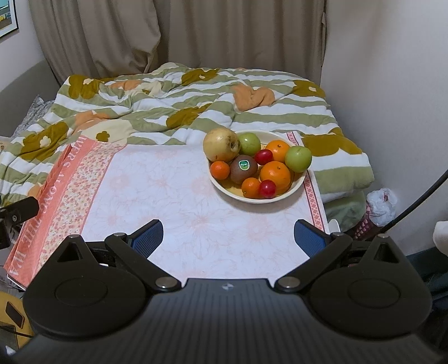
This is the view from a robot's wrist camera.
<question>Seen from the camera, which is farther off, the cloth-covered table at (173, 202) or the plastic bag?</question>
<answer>The plastic bag</answer>
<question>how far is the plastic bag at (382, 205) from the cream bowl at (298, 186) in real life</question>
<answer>57 centimetres</answer>
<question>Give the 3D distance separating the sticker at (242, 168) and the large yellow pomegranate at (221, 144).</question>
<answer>6 centimetres</answer>
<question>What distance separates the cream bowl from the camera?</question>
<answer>36 centimetres</answer>
